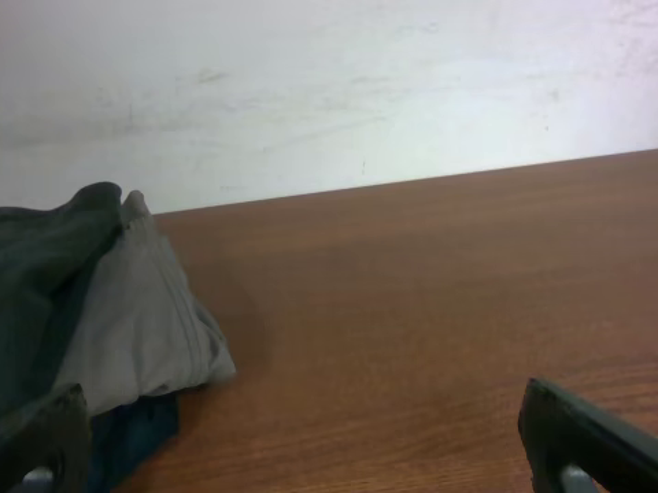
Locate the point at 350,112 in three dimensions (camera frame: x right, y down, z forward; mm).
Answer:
(27, -174, 581)

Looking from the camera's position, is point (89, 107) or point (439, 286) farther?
point (89, 107)

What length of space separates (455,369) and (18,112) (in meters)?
0.566

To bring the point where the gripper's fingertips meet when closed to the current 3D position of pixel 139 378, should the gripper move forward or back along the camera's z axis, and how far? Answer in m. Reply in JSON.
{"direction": "forward", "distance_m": 0.159}

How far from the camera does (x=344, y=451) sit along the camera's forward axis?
0.275 meters

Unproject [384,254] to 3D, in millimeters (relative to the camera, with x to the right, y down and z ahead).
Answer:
(58, 8, 472)

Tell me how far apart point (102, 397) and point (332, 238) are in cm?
31.3

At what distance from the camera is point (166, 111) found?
1.789ft

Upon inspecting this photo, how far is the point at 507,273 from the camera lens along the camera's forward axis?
0.427m

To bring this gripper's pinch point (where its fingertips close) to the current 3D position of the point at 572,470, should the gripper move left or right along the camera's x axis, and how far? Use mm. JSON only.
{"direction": "right", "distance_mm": 50}

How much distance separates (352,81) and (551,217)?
287 millimetres

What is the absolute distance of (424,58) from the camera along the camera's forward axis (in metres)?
0.563

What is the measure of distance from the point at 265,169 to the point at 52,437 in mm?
538

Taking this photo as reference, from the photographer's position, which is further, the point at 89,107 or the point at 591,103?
the point at 591,103

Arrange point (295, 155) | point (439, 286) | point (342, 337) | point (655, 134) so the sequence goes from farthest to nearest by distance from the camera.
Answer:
point (655, 134) > point (295, 155) > point (439, 286) > point (342, 337)

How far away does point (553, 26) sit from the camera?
22.42 inches

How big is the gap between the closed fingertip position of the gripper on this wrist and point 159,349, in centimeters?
20.2

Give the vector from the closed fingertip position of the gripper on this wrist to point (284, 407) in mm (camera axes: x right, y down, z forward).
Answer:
(-26, 78, 212)

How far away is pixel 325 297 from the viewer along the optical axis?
0.414 meters

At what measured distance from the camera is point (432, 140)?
24.21 inches

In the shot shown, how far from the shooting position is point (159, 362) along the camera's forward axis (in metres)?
0.264

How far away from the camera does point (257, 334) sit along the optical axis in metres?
0.376

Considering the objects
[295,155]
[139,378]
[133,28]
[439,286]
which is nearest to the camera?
[139,378]

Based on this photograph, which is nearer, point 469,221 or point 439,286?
point 439,286

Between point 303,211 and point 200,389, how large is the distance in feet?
0.982

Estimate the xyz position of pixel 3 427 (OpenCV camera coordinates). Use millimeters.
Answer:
(-53, 30, 70)

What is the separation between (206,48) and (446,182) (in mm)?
354
